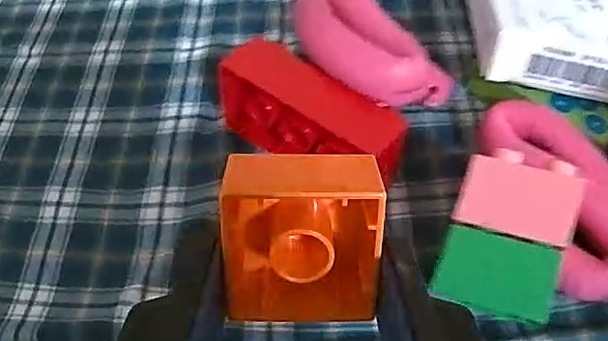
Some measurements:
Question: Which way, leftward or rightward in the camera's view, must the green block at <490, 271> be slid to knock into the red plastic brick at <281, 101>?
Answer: leftward

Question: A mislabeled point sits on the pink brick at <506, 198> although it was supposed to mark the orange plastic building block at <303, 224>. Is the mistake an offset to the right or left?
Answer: right

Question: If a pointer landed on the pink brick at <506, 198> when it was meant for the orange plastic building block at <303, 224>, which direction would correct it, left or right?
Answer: left

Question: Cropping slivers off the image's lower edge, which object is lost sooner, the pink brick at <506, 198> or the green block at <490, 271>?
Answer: the green block

